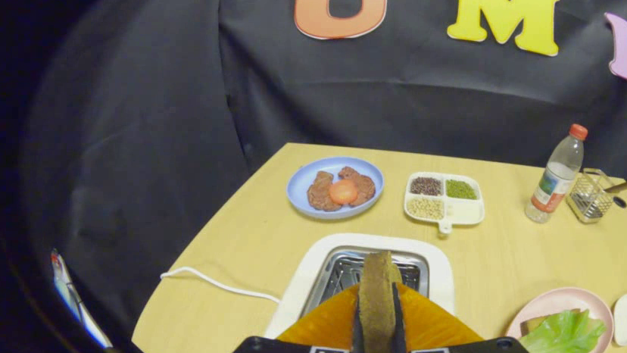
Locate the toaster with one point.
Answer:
[438,264]

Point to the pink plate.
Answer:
(557, 298)

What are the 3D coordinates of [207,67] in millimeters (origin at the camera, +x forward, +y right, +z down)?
(667, -385, -395)

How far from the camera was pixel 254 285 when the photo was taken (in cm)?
34.9

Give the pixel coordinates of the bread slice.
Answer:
(379, 302)

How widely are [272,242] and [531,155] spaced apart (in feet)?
2.662

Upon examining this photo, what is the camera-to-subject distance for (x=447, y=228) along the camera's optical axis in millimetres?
357

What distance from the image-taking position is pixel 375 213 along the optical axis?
45.3cm

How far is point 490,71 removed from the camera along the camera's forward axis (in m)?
0.490

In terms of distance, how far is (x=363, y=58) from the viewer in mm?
614

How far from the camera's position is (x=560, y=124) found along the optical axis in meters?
0.445

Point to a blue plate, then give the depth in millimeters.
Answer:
(298, 185), 537 millimeters

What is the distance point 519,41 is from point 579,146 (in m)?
0.450

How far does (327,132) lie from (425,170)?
14.02 inches

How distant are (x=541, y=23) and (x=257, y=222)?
96.7cm

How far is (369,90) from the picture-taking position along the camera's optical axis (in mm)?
662

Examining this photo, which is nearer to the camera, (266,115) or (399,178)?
(399,178)

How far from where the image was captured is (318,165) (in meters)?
0.575

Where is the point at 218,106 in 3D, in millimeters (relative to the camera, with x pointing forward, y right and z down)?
(758, -343, -263)

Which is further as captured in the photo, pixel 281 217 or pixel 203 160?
pixel 203 160
